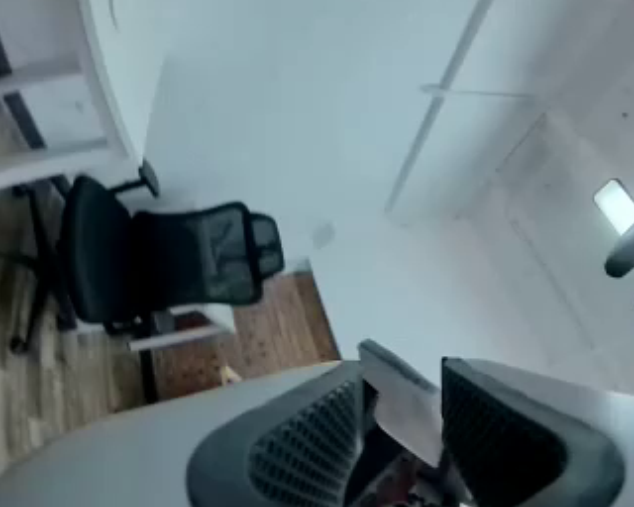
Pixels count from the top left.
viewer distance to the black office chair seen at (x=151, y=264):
141 cm
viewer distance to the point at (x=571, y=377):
201 cm
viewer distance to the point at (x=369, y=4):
101 cm
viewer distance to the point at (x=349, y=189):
214 cm
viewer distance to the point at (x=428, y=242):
265 cm
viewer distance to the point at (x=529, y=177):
205 cm
